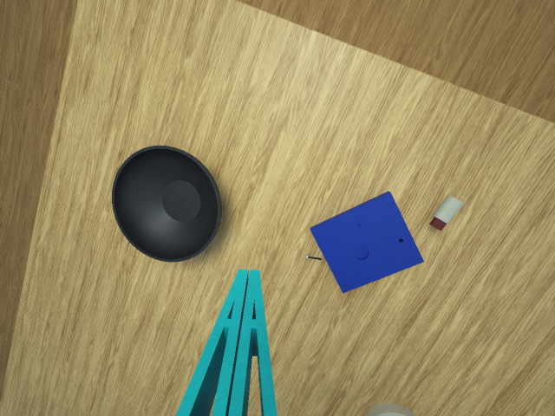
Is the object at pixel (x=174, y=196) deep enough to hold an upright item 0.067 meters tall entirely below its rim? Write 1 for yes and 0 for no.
0
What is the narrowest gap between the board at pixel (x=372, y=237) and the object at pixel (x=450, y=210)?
about 0.029 meters
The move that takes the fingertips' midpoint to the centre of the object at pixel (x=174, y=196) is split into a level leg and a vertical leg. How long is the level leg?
about 0.205 meters
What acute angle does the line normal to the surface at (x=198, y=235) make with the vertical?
about 37 deg
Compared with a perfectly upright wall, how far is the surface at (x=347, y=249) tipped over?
about 90 deg
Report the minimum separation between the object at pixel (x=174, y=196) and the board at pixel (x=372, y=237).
about 0.137 meters
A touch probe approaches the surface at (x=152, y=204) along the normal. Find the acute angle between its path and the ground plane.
about 61 deg
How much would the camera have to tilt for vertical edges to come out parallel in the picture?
about 76 deg
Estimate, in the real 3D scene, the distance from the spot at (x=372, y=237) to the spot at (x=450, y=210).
about 0.109 meters
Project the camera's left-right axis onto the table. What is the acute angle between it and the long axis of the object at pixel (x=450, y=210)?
about 60 deg
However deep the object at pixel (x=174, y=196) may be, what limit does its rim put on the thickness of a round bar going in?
about 0.171 meters
